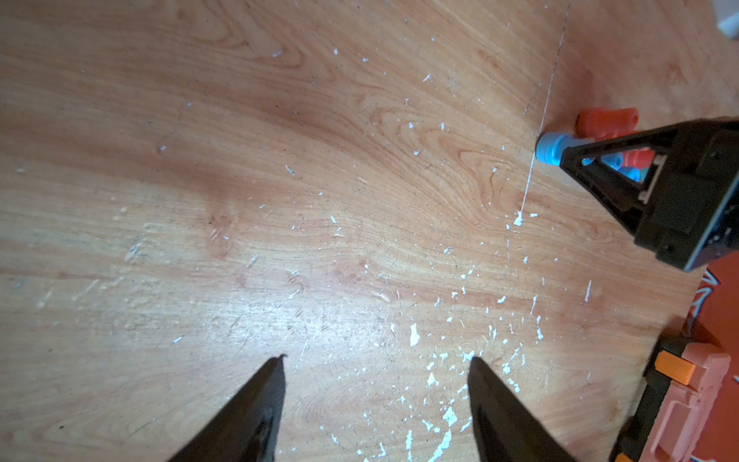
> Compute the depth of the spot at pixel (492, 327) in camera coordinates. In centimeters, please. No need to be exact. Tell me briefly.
It's roughly 26 cm from the lens.
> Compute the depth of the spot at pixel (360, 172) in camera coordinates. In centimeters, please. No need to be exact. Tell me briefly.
It's roughly 17 cm from the lens.
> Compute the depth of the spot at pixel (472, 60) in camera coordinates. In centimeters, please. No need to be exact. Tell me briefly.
It's roughly 19 cm from the lens.
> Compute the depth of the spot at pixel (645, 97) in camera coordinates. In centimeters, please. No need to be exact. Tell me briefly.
It's roughly 29 cm from the lens.
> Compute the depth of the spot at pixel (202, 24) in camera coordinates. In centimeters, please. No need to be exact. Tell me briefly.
It's roughly 13 cm from the lens.
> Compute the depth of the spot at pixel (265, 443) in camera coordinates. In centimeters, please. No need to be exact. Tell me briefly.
It's roughly 8 cm from the lens.
